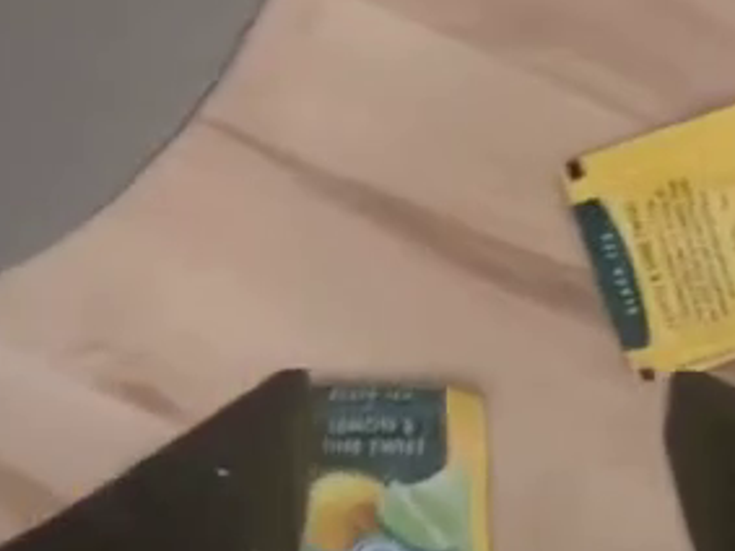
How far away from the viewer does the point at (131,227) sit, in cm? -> 25.2
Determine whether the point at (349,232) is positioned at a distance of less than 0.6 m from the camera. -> yes
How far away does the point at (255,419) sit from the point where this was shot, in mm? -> 88
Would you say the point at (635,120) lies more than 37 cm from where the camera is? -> no
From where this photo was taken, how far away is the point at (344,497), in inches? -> 10.2
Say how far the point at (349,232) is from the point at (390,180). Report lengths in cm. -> 1.9
